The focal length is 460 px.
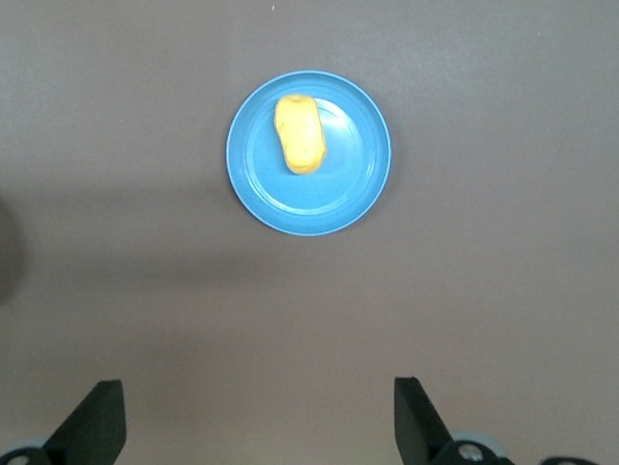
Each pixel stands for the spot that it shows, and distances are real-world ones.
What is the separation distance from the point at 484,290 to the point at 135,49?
1.761ft

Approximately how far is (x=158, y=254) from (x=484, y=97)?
45.6 centimetres

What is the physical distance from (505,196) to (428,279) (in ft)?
0.467

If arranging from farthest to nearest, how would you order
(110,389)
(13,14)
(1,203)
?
(1,203) → (13,14) → (110,389)

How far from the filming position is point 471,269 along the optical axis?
1.993 feet

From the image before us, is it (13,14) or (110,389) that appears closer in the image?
(110,389)

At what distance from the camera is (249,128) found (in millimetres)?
553

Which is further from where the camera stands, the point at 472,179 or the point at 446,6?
the point at 472,179

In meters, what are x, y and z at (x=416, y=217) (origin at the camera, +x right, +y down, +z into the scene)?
(0.136, -0.019, 0.591)

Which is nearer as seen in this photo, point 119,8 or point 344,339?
point 119,8

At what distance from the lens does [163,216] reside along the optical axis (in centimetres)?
58.8

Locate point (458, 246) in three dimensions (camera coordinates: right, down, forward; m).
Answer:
(0.191, 0.017, 0.600)

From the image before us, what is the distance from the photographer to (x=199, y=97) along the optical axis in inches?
21.82

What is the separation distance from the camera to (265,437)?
660 millimetres

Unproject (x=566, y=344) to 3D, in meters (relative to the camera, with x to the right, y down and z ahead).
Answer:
(0.345, 0.150, 0.632)

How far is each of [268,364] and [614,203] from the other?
1.620ft

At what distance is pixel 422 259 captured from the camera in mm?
603

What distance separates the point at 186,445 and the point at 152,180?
38.4 centimetres

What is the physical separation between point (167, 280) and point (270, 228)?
15.6cm

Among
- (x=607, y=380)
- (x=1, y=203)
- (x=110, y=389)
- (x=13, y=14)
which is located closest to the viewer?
(x=110, y=389)

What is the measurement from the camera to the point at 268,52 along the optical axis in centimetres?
54.3

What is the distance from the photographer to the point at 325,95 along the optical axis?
0.549m

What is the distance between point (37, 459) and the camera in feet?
0.337
